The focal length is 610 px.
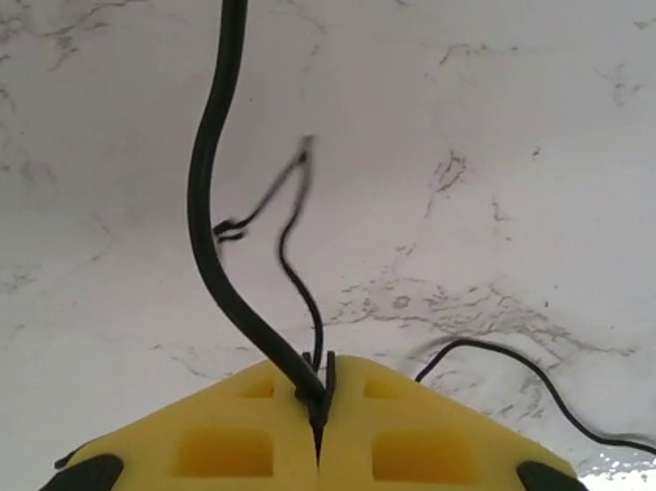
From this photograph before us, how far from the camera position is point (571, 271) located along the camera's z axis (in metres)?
0.192

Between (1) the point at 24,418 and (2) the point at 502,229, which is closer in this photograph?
(2) the point at 502,229

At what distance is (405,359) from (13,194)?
0.149m

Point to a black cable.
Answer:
[203,147]

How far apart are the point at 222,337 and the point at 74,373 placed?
0.187 ft

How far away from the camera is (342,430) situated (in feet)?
0.237

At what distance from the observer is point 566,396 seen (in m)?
0.195

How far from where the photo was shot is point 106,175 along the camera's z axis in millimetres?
208

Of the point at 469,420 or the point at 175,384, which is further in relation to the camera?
the point at 175,384

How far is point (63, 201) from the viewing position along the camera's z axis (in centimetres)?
21.1

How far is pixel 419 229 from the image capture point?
19.6 centimetres

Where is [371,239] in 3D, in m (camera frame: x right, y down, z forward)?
(0.014, -0.002, 0.199)

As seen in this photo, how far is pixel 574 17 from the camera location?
0.604ft

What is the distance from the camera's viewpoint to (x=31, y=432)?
0.221m

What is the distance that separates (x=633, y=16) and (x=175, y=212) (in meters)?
0.159

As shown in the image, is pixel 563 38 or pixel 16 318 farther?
pixel 16 318

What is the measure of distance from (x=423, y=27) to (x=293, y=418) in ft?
0.494

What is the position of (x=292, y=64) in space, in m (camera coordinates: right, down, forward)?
(-0.012, -0.060, 0.197)
